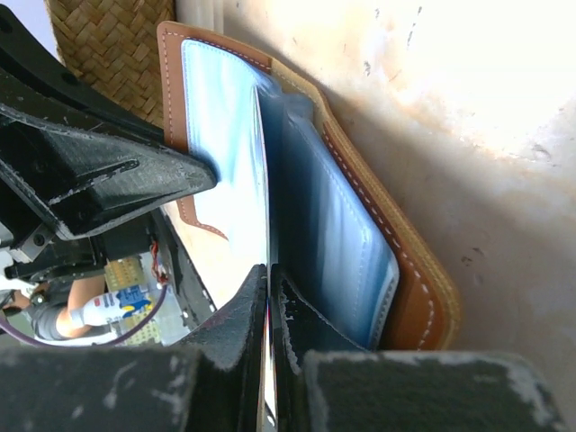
Question: Estimate depth: pixel (358, 186). Give it in centimetres. A rough figure will do.
Answer: 9

Question: Pixel (130, 107) from pixel (394, 337), distance, in centimetres? A rough figure will do.
Answer: 20

Question: Need the farther of pixel (556, 35) and pixel (394, 337) from the camera.
Answer: pixel (394, 337)

Question: If you measured straight from pixel (358, 186) to pixel (556, 35) with a ruler, what would you get, in centimetres? A rough figure will do.
Answer: 5

Question: Along the viewing direction, how far away is pixel (130, 107), in centimetres? A rough figure will do.
Answer: 23

Question: How far off is pixel (61, 25) from whoever took this picture, in centimetres? A rough figure will do.
Answer: 18

Question: Which lies at a shorter distance from the camera: pixel (194, 403) or pixel (471, 71)?
Answer: pixel (194, 403)

Question: What's the distance between pixel (61, 25) and pixel (471, 71), in centimetres? A rough figure will do.
Answer: 19

